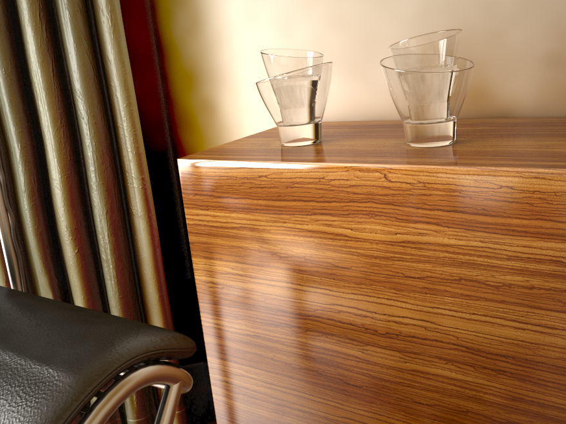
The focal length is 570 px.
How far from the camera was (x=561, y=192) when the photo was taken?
756 mm

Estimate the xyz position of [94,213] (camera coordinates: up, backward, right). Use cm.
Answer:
(0, -152, -50)

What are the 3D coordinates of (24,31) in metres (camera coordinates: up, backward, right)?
(0.45, -1.39, -0.64)

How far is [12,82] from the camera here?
55.4 inches

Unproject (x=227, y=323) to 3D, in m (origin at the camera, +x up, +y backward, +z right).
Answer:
(-0.22, -1.18, -0.11)

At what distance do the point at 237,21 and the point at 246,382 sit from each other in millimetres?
892

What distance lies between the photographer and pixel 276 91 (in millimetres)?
1060

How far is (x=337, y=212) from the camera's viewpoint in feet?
3.14

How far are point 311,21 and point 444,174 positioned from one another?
68 centimetres

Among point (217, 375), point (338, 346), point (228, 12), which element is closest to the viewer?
point (338, 346)

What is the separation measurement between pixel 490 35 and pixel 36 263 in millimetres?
1246

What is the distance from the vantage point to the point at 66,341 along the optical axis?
0.65 m

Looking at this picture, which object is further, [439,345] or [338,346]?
[338,346]

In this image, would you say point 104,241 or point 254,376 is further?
point 104,241

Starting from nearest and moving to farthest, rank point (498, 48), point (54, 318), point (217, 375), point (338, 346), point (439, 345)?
point (54, 318) < point (439, 345) < point (338, 346) < point (498, 48) < point (217, 375)

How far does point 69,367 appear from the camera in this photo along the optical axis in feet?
2.00

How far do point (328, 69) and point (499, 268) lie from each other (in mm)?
478

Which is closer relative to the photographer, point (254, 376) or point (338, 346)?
point (338, 346)

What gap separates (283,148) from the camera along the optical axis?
1.11 m

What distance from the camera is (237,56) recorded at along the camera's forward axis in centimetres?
151

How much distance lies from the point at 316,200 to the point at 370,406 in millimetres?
379

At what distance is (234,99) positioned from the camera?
1.56 m

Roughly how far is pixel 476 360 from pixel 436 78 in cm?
44
